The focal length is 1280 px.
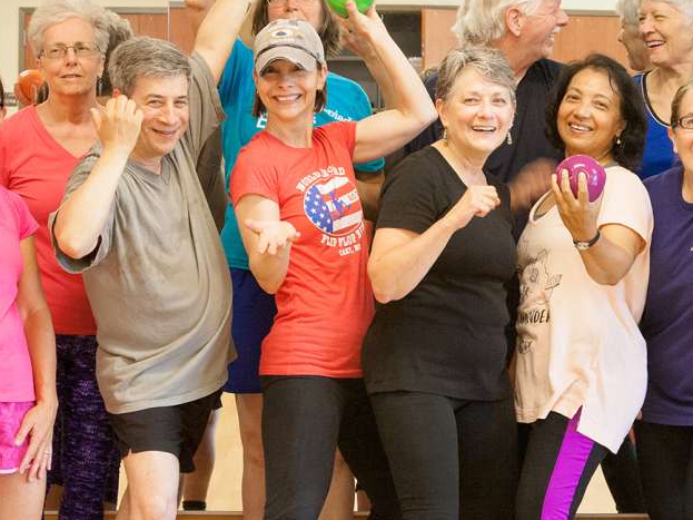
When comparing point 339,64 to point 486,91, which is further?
point 339,64

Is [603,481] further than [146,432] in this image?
Yes

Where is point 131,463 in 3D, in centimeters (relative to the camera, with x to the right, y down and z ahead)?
(-47, 45, 283)

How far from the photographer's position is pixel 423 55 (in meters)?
3.54

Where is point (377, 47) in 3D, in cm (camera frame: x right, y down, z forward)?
(7, -49, 298)

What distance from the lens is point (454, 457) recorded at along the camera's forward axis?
276 cm

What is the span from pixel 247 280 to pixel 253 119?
15.9 inches

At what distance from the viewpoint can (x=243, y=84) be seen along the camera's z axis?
326 centimetres

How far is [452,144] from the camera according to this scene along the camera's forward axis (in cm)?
286

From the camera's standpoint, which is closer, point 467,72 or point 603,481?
point 467,72

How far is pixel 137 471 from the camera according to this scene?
2819 millimetres

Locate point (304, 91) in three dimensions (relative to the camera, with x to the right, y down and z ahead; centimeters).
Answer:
(-9, -37, 287)

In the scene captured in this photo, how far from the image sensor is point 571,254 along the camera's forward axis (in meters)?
2.88

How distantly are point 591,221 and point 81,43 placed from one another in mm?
1429

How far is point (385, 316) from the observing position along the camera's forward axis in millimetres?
2789

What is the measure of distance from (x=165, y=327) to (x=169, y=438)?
24 cm

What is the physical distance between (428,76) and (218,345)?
945 millimetres

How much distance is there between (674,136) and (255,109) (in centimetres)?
101

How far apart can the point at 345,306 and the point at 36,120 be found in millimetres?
1027

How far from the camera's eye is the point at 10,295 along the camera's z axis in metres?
2.81

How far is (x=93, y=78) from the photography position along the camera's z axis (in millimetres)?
3331
